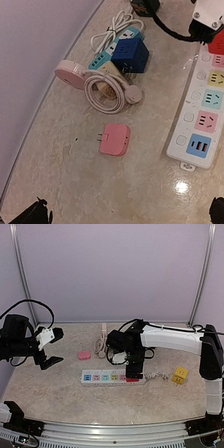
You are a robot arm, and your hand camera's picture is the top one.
| the pink adapter at pixel (114, 138) lateral offset from jaws | left: 2.3 cm |
| the pink adapter at pixel (114, 138) offset from the jaw tips along pointing direction | 26.5 cm |
